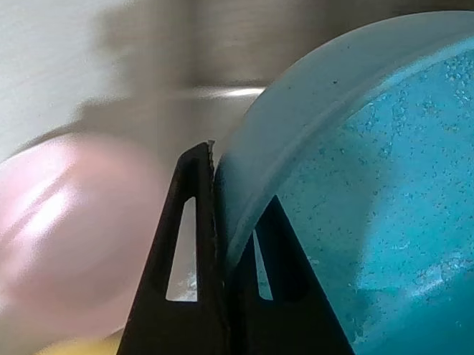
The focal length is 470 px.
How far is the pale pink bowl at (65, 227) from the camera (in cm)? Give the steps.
Physical span ≈ 13.3 cm
Endpoints: (35, 321), (95, 135)
Apparent span = √((95 − 35)² + (321 − 135)²) = 195 px
Distance from the camera = focal length × physical span / apparent span = 470 × 13.3 / 195 = 32.1 cm
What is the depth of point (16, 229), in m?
0.319
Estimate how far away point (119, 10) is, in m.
0.354
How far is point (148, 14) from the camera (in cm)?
35.5
